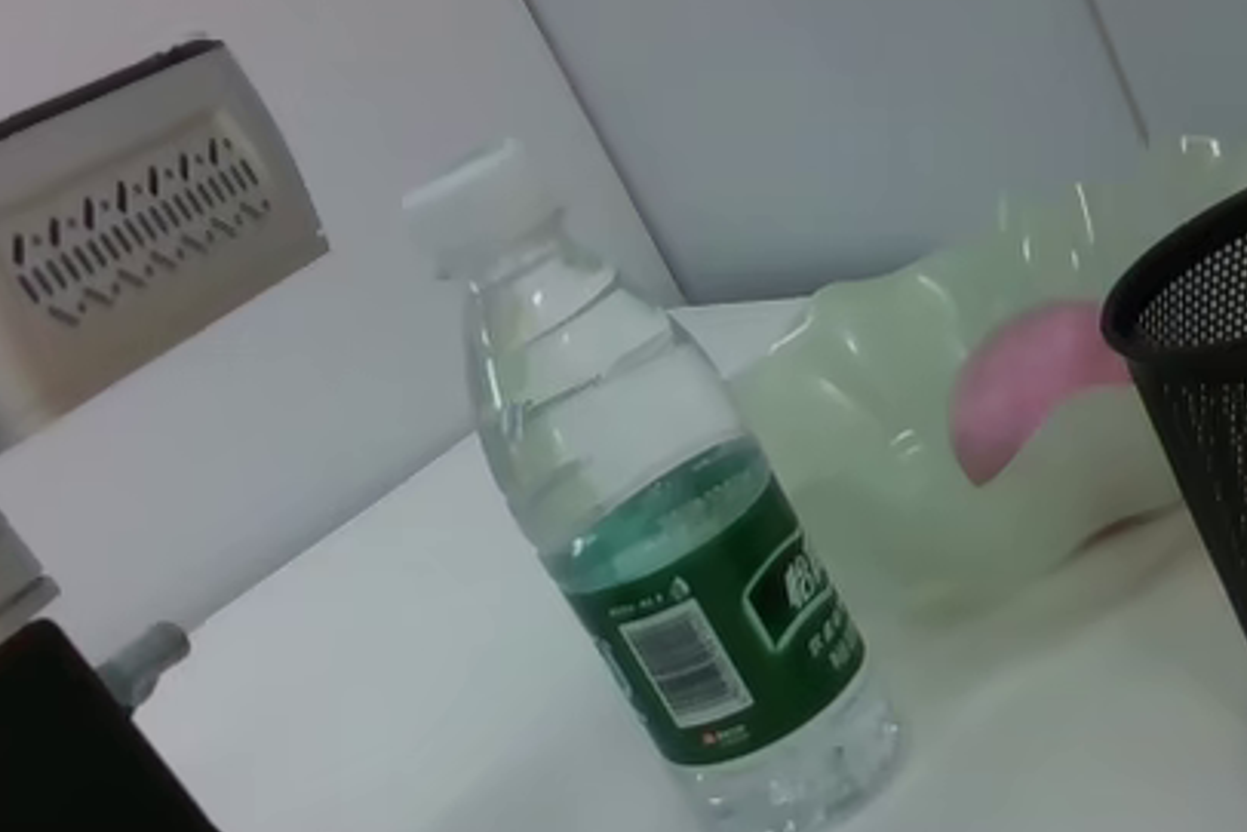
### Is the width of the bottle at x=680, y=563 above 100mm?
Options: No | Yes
No

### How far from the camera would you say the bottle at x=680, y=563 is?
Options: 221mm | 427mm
427mm

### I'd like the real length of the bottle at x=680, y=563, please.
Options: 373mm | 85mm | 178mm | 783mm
178mm

